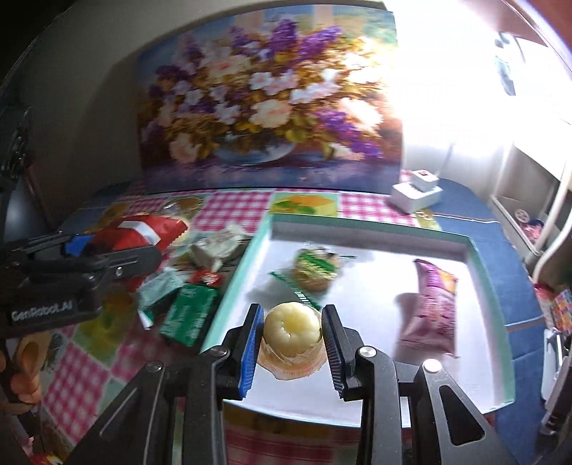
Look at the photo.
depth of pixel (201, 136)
About 38.2 centimetres
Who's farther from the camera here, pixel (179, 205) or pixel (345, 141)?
Pixel (179, 205)
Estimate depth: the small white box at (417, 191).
About 32.2 centimetres
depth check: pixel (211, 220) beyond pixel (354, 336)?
Yes
